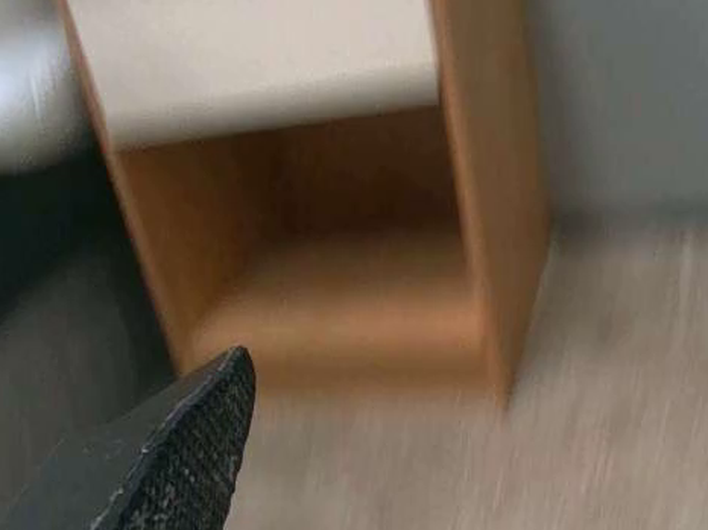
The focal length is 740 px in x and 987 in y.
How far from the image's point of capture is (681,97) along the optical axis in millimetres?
878

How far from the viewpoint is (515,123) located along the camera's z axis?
0.848 metres

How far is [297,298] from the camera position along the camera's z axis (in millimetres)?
940

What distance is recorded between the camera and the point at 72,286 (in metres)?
0.874

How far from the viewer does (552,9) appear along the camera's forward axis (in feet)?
2.936

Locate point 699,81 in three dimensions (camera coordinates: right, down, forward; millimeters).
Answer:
(421, -172, 859)

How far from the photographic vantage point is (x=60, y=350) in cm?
85.8

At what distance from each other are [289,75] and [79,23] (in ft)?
0.661

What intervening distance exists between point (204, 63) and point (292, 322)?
24.9cm

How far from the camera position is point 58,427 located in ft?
2.814

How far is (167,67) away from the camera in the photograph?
0.785m

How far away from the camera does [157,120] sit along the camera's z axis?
2.674 feet

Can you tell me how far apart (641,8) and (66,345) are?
0.710 meters

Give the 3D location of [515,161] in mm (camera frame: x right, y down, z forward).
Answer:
(187, -90, 845)

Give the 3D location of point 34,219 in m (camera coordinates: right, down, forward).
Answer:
(-0.310, -0.031, 0.808)
